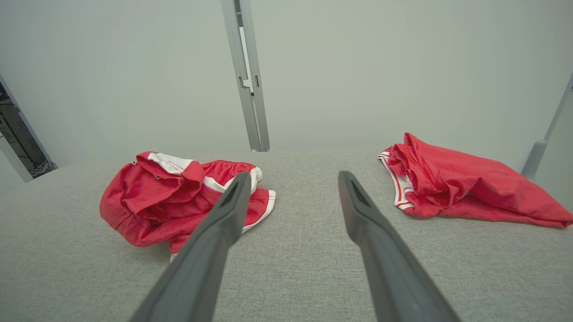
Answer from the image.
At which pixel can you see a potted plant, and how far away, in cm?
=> Not in frame.
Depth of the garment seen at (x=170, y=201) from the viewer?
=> Approximately 24.0cm.
